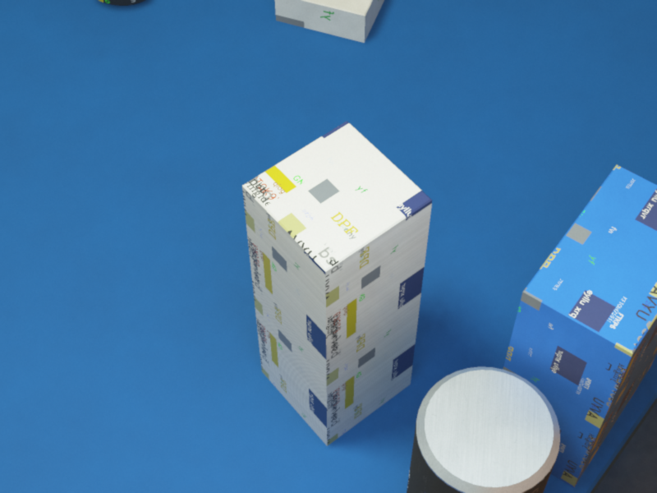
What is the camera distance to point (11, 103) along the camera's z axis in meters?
0.856

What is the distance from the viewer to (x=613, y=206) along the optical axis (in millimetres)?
595

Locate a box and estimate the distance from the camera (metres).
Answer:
(592, 318), 0.556 metres

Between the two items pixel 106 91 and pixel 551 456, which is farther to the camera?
pixel 106 91

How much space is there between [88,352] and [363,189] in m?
0.261

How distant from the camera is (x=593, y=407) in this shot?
0.602 m

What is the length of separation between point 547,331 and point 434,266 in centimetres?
20.0

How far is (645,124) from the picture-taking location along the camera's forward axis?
843 millimetres

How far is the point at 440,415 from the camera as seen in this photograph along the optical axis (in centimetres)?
58.6

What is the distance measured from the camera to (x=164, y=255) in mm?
777

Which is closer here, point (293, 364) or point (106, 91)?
point (293, 364)

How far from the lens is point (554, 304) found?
0.561m

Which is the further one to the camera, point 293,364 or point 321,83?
point 321,83

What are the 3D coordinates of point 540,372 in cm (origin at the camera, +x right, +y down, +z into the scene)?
(11.4, 6.8, 60.9)

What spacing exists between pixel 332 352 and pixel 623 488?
1.070 m

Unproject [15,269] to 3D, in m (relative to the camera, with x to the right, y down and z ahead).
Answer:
(-0.213, 0.016, 0.770)

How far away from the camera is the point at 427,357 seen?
0.731 meters

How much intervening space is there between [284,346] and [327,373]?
0.045 meters
